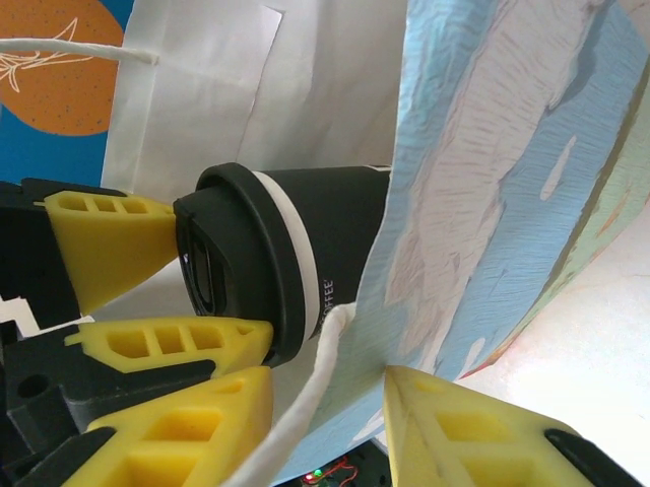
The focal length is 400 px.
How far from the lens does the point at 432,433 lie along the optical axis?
0.206 feet

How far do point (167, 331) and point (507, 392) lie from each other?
28.8cm

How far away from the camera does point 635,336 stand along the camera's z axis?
0.822 ft

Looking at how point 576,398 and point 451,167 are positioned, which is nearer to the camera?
point 451,167

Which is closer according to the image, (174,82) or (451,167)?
(451,167)

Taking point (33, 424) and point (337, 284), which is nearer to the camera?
point (33, 424)

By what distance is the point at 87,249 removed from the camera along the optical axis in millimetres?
162

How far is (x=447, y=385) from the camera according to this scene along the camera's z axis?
8.0 cm

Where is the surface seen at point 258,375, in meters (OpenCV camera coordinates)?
(-0.014, 0.028, 0.084)

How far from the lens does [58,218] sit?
15.0 centimetres

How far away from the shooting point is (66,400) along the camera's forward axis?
9.2 cm

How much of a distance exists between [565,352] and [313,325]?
227 mm

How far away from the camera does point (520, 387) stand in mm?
305

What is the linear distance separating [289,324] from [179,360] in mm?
41

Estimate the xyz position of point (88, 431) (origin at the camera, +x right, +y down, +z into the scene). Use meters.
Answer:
(-0.038, 0.030, 0.063)

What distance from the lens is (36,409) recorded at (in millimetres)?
91

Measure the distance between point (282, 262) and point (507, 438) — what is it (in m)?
0.090

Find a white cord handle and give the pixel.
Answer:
[305, 406]
